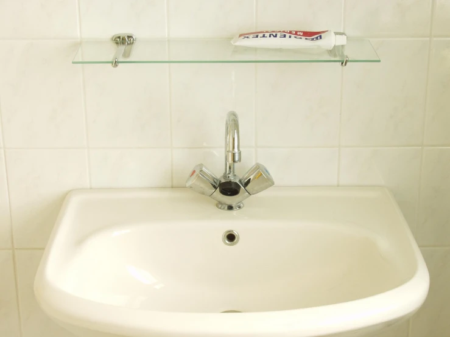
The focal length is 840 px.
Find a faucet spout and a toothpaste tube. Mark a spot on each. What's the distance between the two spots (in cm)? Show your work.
Faucet spout: pixel (229, 179), depth ≈ 145.2 cm
Toothpaste tube: pixel (291, 39), depth ≈ 138.2 cm
Offset across the image ≈ 25.2 cm
Depth offset = 145.2 - 138.2 = 7.0 cm
Distance = √(offset across the image² + depth offset²) = √(25.2² + 7.0²) = 26.2 cm
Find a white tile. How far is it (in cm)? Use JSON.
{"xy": [386, 95], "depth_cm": 150.0}
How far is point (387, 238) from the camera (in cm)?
139.2
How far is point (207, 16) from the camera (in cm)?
146.2
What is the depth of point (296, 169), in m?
1.54
